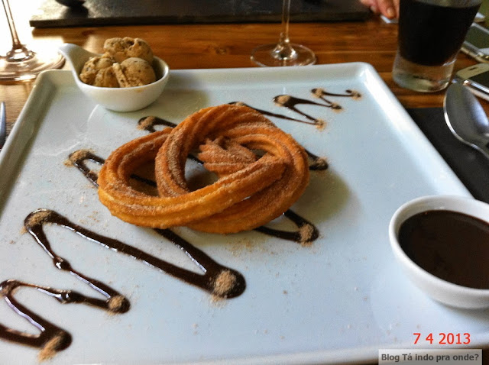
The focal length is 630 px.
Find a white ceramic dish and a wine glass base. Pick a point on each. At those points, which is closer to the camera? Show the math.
White ceramic dish: at (116, 93), depth ≈ 52.3 cm
Wine glass base: at (280, 59), depth ≈ 63.8 cm
Comparison: 52.3 < 63.8
Closer to the camera: white ceramic dish
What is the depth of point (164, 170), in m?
0.458
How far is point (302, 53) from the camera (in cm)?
65.6
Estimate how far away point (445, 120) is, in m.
0.543
